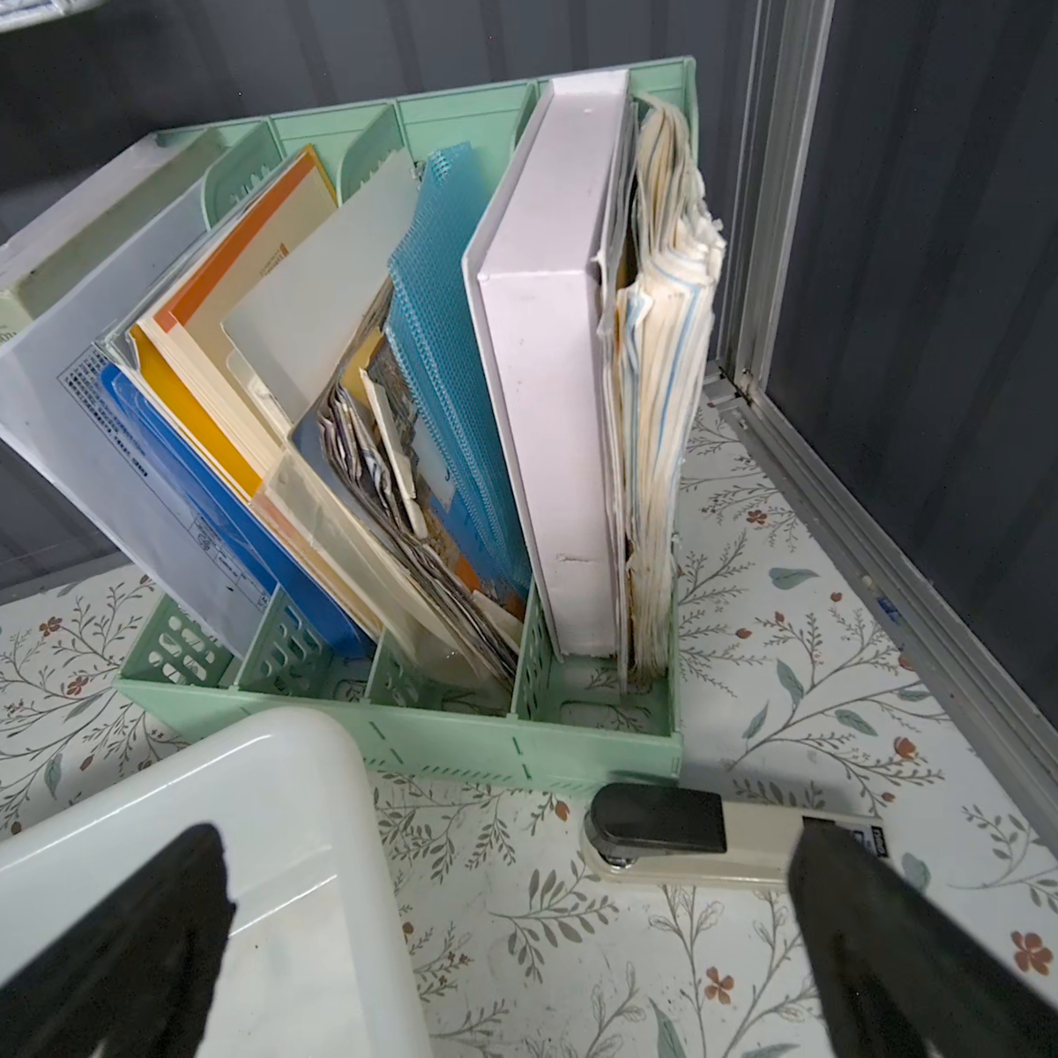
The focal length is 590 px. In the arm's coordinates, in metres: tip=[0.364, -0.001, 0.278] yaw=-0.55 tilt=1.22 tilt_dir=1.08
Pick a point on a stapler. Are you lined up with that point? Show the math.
Stapler: pixel (661, 835)
Going straight down, the gripper lands at: (610, 1033)
Gap right in the picture ≈ 0.034 m
Gap up in the picture ≈ 0.067 m
Picture right, in the arm's axes = (cos(yaw), sin(yaw)) = (cos(-0.55), sin(-0.55)) = (0.853, -0.523)
Picture up, in the arm's axes = (-sin(yaw), cos(yaw)) = (0.523, 0.853)
Move = gap right × picture right + gap up × picture up = 0.034 × (0.853, -0.523) + 0.067 × (0.523, 0.853) = (0.064, 0.039) m
New position = tip + move = (0.364, -0.001) + (0.064, 0.039) = (0.428, 0.038) m
Length of the move = √(0.064² + 0.039²) = 0.075 m
Lined up (within 0.02 m)? 0.075 ≥ 0.02, so no
